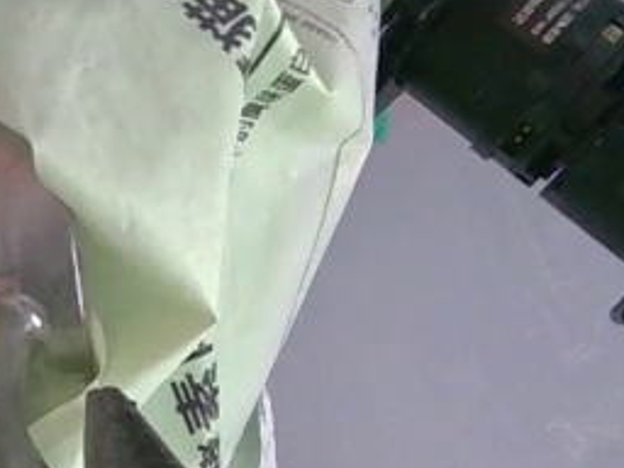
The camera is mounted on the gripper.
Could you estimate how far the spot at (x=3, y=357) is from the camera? It's roughly 13.3 cm from the lens.
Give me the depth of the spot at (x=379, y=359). I'd estimate 63.6 cm.
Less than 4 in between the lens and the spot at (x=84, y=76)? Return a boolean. false
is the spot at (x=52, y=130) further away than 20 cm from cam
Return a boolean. false
